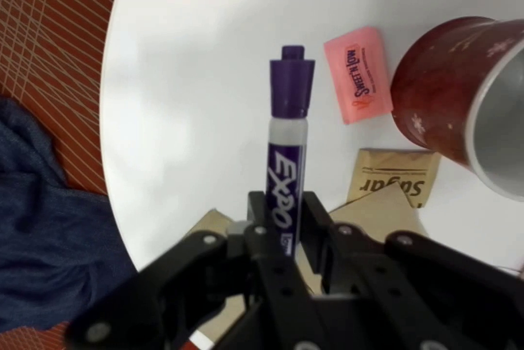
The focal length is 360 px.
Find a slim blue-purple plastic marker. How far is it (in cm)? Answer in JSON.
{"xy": [292, 69], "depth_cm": 13.1}
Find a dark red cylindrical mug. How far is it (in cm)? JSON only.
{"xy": [458, 81], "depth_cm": 18.6}
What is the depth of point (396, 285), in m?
0.092
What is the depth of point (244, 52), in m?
0.243
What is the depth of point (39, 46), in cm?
48.2
